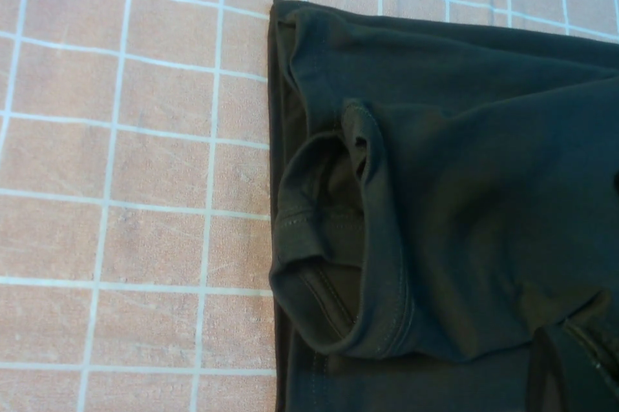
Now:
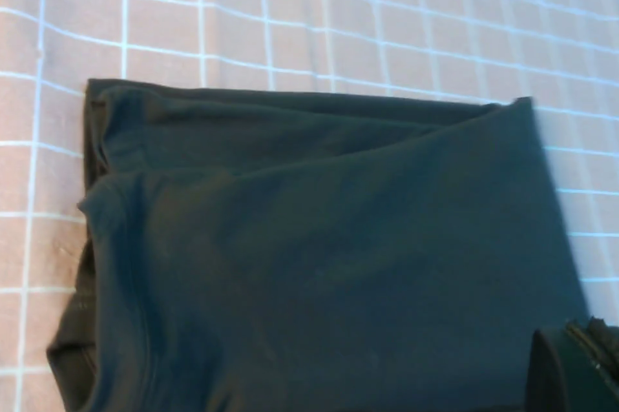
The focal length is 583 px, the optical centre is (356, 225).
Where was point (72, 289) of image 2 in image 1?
[253, 215]
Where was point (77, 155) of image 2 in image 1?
[261, 79]
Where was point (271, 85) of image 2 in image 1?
[447, 16]
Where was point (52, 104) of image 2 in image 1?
[235, 24]
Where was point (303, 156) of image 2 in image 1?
[477, 97]
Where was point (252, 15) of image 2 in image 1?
out of view
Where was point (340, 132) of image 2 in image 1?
[516, 73]
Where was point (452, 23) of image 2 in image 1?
out of view
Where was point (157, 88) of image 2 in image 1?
[336, 14]
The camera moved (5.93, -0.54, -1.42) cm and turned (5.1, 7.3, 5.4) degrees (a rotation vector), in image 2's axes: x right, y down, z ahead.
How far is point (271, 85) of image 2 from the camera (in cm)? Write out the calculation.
In image 1: (447, 16)
Lens distortion: small
With the camera's turn undone = (447, 16) rotated by (-5.1, -7.3, -5.4) degrees = (354, 71)
Shift in x = 354 − 271 = 83 px
Pixels from centre = 354 − 356 = -2 px
Depth = (focal length × move right − pixels from centre × move ahead) ÷ shift = (583 × 5.93 − (-2) × (-1.42)) ÷ 83 = (3457.19 − 2.84) ÷ 83 = 3454.35 ÷ 83 = 41.6 cm
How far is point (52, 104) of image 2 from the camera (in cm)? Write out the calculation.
In image 1: (235, 24)
Lens distortion: small
With the camera's turn undone = (235, 24) rotated by (-5.1, -7.3, -5.4) degrees = (143, 90)
Shift in x = 143 − 52 = 91 px
Pixels from centre = 143 − 356 = -213 px
Depth = (focal length × move right − pixels from centre × move ahead) ÷ shift = (583 × 5.93 − (-213) × (-1.42)) ÷ 91 = (3457.19 − 302.46) ÷ 91 = 3154.73 ÷ 91 = 34.7 cm
